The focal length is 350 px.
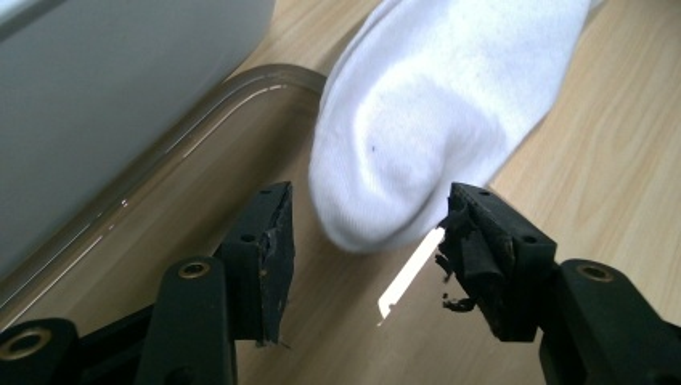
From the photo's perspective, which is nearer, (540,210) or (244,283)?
(244,283)

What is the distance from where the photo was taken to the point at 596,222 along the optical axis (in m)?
0.16

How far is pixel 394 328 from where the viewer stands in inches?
5.10

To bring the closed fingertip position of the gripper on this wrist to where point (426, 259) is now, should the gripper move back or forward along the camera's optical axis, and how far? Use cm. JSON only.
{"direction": "forward", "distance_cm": 2.6}

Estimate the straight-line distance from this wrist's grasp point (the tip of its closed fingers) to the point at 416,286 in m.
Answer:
0.04

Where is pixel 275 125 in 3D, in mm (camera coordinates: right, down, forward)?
(-26, -27, 140)

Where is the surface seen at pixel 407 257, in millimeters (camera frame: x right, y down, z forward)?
(26, 26, 138)

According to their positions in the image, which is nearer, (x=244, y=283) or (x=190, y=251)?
(x=244, y=283)

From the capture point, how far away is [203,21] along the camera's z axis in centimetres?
9.7

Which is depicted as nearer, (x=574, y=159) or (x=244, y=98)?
(x=244, y=98)

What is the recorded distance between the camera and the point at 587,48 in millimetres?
191

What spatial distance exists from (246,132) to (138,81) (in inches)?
1.95

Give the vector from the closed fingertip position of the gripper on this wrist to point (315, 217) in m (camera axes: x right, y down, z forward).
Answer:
(-0.019, 0.002, 0.021)

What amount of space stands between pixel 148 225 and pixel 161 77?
0.171 feet

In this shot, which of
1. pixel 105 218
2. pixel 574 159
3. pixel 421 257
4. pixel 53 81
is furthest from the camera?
pixel 574 159

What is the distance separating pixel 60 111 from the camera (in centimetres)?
7.4

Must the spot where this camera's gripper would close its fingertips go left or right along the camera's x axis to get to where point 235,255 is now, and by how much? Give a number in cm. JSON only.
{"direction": "left", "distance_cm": 3.1}

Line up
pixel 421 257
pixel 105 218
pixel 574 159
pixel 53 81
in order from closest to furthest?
pixel 53 81, pixel 105 218, pixel 421 257, pixel 574 159

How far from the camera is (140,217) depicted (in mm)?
121

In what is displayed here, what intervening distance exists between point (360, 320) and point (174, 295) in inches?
3.18

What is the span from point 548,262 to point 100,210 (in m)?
0.13

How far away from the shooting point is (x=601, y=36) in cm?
19.7

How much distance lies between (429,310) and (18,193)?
5.13 inches

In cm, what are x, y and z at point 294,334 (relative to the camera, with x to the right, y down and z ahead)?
(-1.6, 5.0, 12.2)

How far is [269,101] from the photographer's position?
0.466 ft

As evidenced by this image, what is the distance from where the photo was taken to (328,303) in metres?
0.13

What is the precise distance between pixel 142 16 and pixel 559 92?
0.615ft
